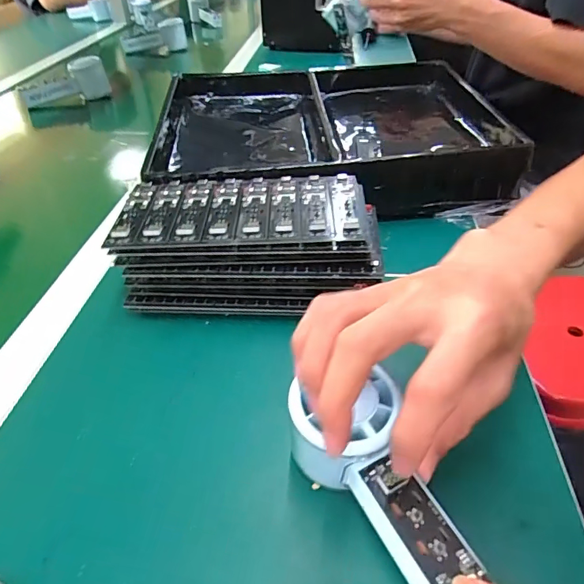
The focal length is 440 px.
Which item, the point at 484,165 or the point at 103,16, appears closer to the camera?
the point at 484,165

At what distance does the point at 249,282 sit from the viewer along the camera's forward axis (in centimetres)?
33.7

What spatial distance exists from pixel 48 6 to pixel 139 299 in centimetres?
188.2

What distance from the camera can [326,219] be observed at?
0.342m

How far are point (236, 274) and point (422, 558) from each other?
0.711 feet

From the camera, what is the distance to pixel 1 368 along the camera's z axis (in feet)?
1.121

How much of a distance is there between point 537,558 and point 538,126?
0.852 metres

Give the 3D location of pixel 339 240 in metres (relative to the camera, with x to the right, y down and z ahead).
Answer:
(0.035, -0.038, 0.324)

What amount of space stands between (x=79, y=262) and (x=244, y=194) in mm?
177

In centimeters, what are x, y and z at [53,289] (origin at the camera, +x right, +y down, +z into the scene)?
(-21.8, -0.3, 40.3)

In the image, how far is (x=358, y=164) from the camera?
0.408 m

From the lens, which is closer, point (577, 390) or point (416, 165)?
point (416, 165)

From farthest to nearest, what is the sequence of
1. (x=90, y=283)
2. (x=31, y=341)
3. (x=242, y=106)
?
(x=242, y=106), (x=90, y=283), (x=31, y=341)

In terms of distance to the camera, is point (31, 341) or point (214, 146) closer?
point (31, 341)

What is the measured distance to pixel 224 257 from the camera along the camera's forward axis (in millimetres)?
332

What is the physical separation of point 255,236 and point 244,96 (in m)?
0.368

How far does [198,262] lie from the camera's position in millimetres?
334

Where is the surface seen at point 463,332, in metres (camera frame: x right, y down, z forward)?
(0.071, 0.017, 0.182)

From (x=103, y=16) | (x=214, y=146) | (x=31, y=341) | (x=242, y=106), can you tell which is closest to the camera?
(x=31, y=341)

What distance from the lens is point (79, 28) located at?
4.903 ft

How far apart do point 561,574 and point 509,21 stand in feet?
2.231

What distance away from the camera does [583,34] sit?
0.607 m

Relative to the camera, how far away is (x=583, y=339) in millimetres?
712
